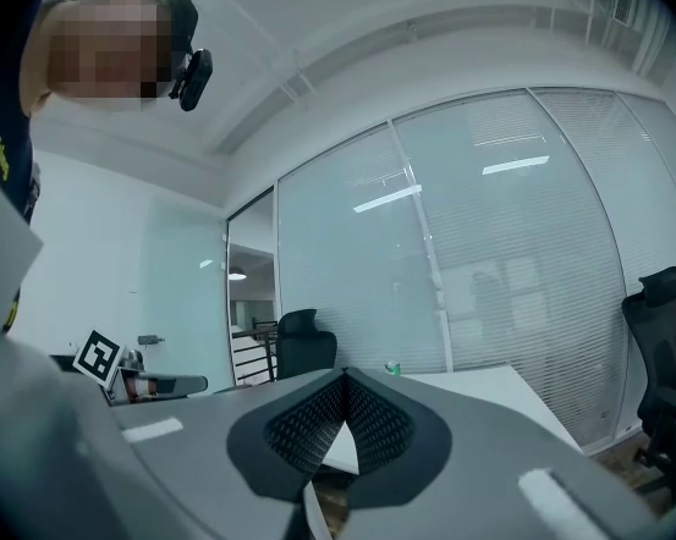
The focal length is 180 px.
Find the depth of the spot at pixel [254, 164]. A rough figure will do.
Answer:
6 feet.
What's the z-distance of the spot at pixel [212, 380] from the camera? A rough figure will do.
Answer:
5 feet.
Along the viewing direction, how far away is the spot at pixel [352, 288]? A rough figure will do.
Answer:
4 feet.
distance from camera to the spot at pixel [349, 121]? A rough figure will do.
Answer:
4 feet.
Next, the distance between the spot at pixel [254, 164] and the spot at pixel [212, 380]. A rough figure will do.
Answer:
8 feet.
depth check: the spot at pixel [361, 142] beyond the spot at pixel [302, 174]? Reply YES or NO.
Answer:
NO.
Does the spot at pixel [408, 401] sit beyond the 0.34 feet mark from the camera? Reply YES or NO.
Answer:
NO.
Now find how far the spot at pixel [302, 174] is from the spot at pixel [349, 121]. A rough figure will do.
Answer:
2 feet.
